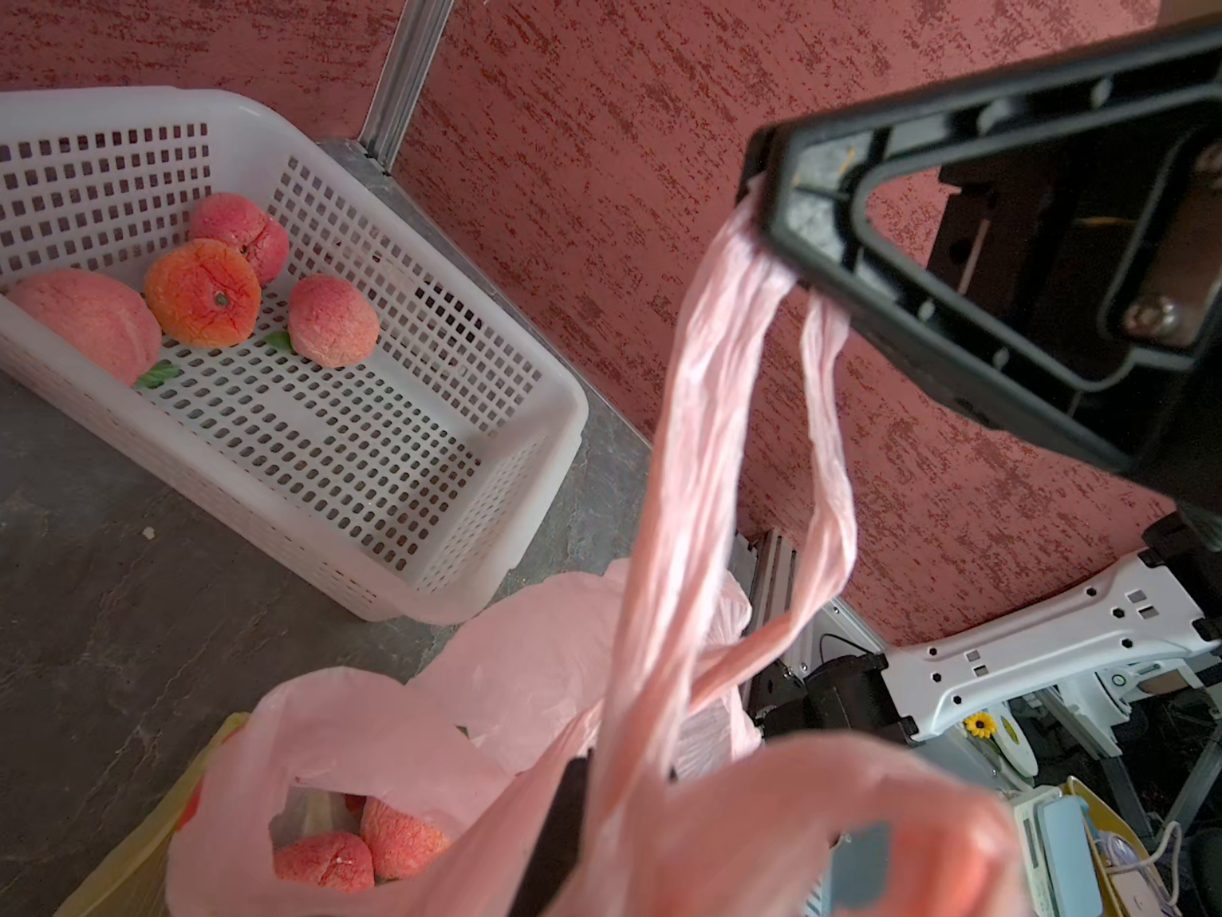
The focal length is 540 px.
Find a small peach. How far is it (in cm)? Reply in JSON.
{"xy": [334, 321], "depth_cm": 40.4}
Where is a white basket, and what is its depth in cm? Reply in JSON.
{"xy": [388, 470], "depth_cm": 42.9}
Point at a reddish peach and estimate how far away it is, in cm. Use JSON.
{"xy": [202, 281], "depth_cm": 34.8}
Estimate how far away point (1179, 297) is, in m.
0.085
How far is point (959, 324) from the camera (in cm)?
9.0
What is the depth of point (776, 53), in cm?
53.8
